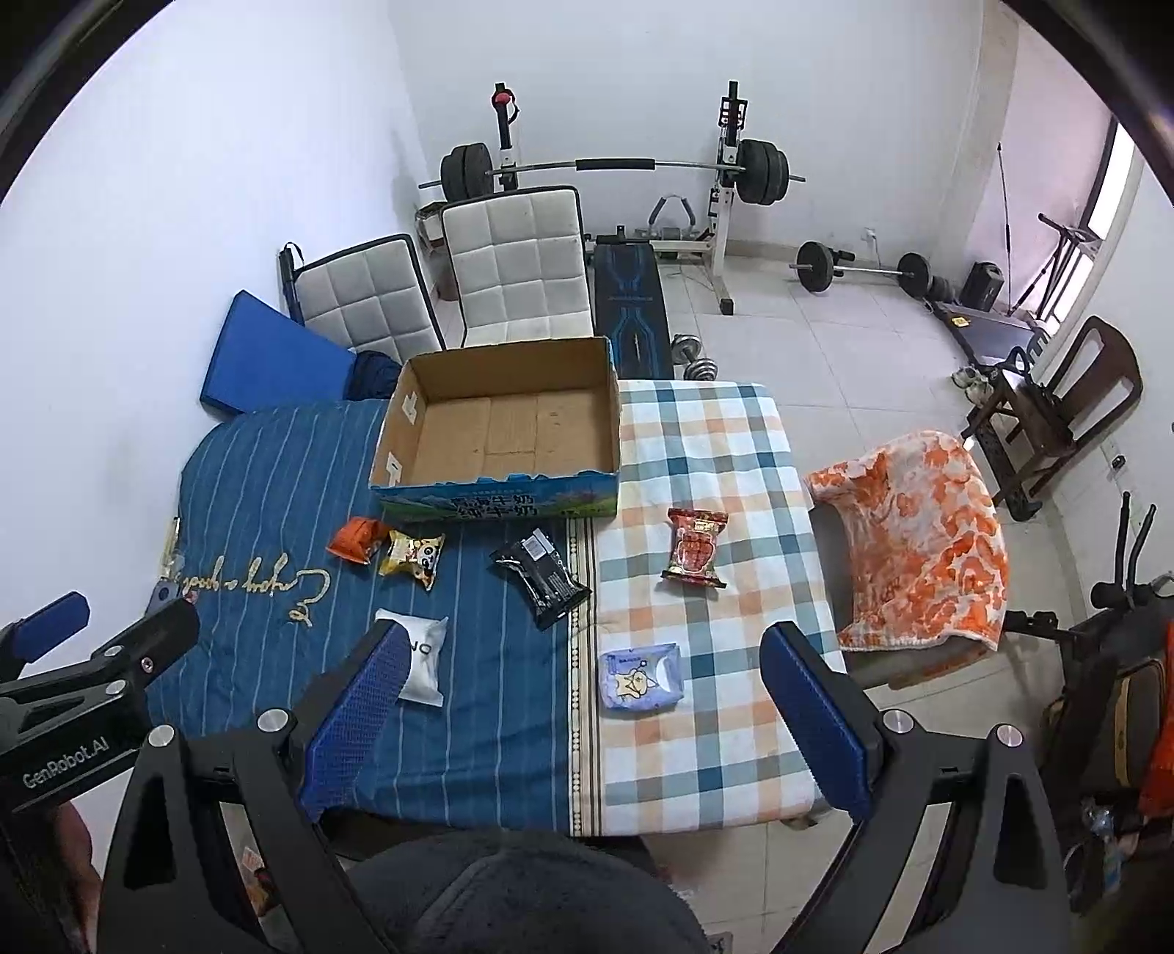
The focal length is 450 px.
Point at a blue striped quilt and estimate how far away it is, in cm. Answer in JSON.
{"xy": [279, 507], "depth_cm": 74.2}
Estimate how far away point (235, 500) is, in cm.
73.9
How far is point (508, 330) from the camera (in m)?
1.386
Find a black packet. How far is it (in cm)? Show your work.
Position in the image: (544, 577)
Opposite edges: (516, 543), (566, 613)
Apparent size = √((566 - 516)² + (613 - 543)²) = 86 px
True size ≈ 13.5 cm
Depth = focal length × true size / apparent size = 450 × 13.5 / 86 = 70.6 cm
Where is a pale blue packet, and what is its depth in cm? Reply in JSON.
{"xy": [643, 677], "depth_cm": 59.5}
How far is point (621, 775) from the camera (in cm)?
52.9
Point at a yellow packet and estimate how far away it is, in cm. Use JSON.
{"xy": [415, 556], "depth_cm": 68.4}
